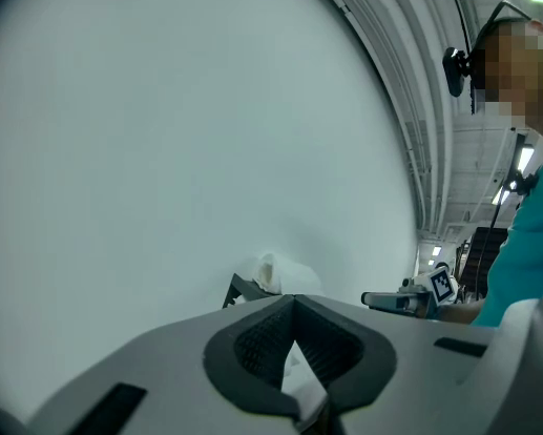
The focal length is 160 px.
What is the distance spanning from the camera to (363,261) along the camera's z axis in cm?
65.5

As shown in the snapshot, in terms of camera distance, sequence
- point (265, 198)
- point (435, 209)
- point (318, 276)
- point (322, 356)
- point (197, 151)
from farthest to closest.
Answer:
point (435, 209) > point (318, 276) > point (265, 198) > point (197, 151) > point (322, 356)

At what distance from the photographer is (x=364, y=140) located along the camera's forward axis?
0.63 meters

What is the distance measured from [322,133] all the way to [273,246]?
1.169 ft

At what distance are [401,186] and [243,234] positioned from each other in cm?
164.9

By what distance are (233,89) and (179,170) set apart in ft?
0.62

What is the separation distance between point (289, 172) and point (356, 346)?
1.116 ft

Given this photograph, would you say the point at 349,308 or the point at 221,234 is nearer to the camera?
the point at 349,308

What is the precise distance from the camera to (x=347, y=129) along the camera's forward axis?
51.7cm

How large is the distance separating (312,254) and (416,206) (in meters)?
2.90

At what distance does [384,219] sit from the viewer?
856mm

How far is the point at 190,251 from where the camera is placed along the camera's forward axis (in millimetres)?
235

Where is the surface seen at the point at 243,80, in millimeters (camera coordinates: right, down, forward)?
(-66, -278, 266)

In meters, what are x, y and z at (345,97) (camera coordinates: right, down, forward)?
(0.286, -0.499, 0.513)

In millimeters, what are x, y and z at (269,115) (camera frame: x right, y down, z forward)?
(-9, -221, 310)

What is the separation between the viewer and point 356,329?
0.06m

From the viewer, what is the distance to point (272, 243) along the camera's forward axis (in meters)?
0.33

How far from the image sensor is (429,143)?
979 millimetres

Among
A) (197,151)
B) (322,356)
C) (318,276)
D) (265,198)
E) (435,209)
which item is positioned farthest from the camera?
(435,209)

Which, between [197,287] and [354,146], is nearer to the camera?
[197,287]

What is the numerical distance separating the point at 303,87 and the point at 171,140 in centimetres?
37.7

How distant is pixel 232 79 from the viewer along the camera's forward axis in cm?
25.3

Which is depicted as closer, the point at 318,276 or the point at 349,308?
the point at 349,308
